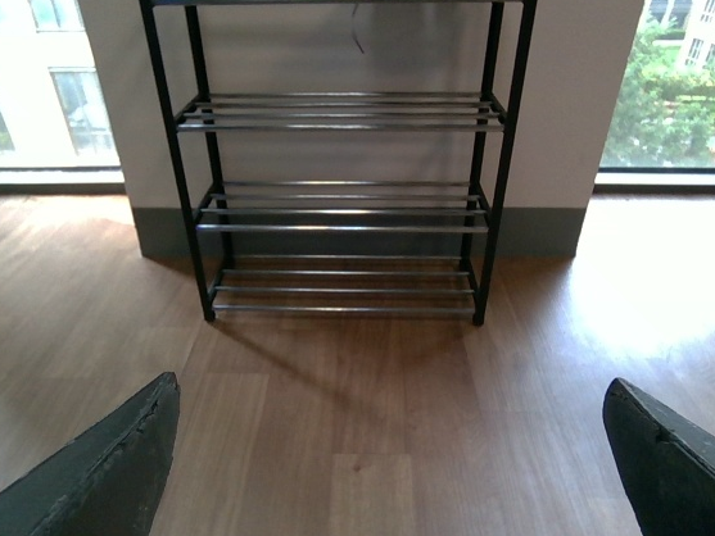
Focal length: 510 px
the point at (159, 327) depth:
92.7 centimetres
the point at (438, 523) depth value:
61.4 centimetres
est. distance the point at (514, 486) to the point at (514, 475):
1.8 centimetres
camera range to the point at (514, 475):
66.9 centimetres
